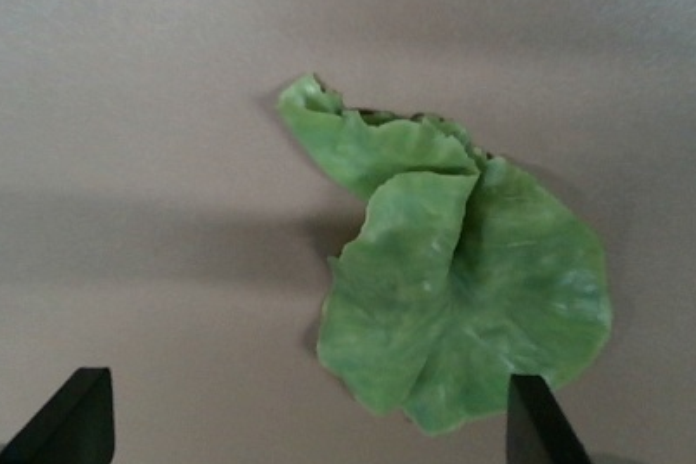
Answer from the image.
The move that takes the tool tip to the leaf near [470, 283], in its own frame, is 5.2 cm right, 0.9 cm up and 7.7 cm forward.
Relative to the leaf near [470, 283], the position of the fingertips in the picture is lower.
